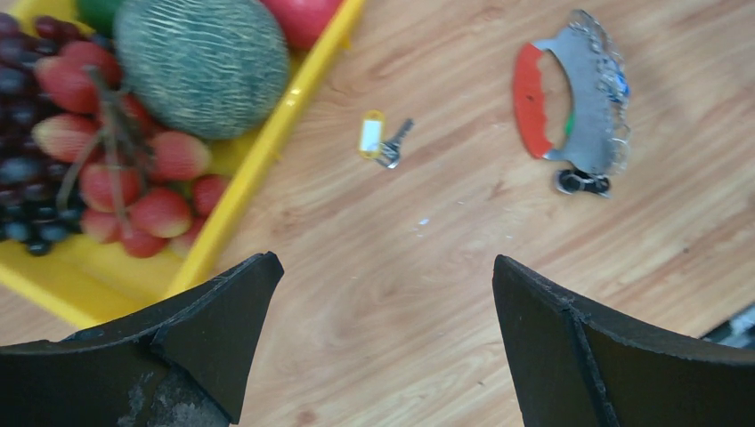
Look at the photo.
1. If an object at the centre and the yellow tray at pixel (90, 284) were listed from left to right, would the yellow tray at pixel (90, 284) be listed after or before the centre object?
Before.
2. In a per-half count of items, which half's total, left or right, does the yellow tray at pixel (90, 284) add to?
Left.
